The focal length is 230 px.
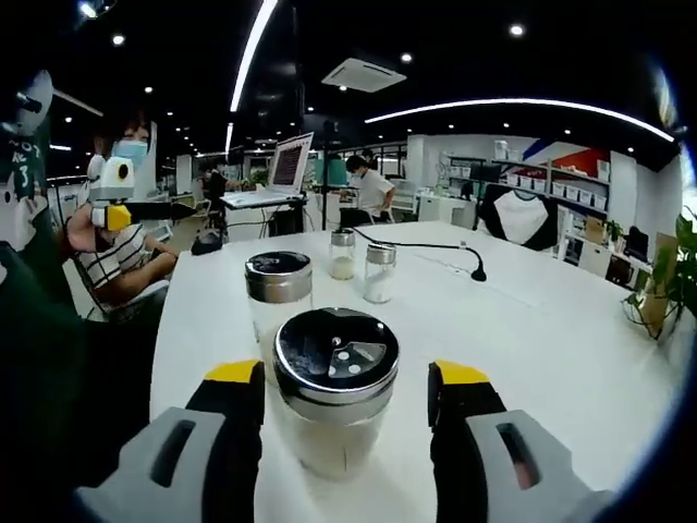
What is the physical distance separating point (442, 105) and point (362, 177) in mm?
2557

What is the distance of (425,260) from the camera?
554 millimetres

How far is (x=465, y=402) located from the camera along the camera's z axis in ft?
0.214

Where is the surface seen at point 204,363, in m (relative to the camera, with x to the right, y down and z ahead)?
(-0.159, 0.115, 0.201)

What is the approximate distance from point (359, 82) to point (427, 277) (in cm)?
345.5

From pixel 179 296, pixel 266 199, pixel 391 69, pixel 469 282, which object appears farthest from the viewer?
pixel 391 69

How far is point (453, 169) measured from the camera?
5129 millimetres

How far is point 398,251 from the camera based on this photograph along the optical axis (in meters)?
0.618

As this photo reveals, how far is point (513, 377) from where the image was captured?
0.187m

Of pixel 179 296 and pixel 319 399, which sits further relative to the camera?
pixel 179 296

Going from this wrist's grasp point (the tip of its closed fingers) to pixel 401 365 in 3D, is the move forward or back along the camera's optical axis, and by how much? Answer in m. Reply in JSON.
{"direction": "forward", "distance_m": 0.100}

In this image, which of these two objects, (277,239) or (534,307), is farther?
(277,239)

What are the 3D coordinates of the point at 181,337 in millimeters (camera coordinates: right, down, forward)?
(-218, 101, 232)

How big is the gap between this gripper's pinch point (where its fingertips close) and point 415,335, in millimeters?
176

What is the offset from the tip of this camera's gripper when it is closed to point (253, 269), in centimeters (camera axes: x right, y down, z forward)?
(-8.0, -4.9, 3.1)

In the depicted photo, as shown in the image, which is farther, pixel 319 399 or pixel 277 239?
pixel 277 239

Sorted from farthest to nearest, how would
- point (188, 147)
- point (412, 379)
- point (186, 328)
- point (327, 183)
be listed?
point (188, 147)
point (327, 183)
point (186, 328)
point (412, 379)

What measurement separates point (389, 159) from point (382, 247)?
652.8cm

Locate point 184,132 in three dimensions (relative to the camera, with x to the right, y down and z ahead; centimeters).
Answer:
(-377.7, -298.7, 372.1)

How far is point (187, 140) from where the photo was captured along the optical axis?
4.026 meters

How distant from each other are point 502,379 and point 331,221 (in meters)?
2.293

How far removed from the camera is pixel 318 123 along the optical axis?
1939mm

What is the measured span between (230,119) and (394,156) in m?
4.472

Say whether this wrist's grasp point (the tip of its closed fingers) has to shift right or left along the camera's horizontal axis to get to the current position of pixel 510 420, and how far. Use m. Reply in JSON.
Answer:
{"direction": "right", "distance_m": 0.042}

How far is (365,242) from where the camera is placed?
0.691 metres

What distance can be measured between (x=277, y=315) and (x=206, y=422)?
113 mm

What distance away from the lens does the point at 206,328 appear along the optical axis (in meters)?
0.260
